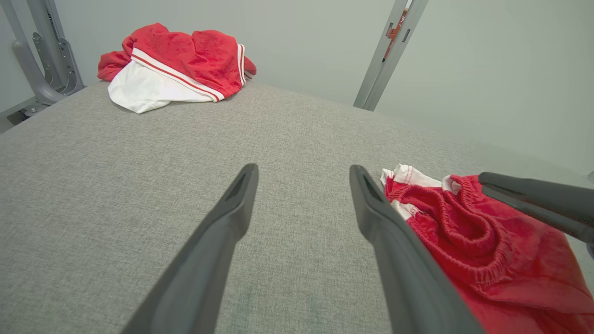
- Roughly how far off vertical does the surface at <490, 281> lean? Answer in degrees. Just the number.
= 26
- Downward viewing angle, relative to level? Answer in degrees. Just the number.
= 44
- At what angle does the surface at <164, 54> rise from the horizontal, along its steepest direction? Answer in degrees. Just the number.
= 52
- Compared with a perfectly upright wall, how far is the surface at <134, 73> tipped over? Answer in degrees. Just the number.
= 72
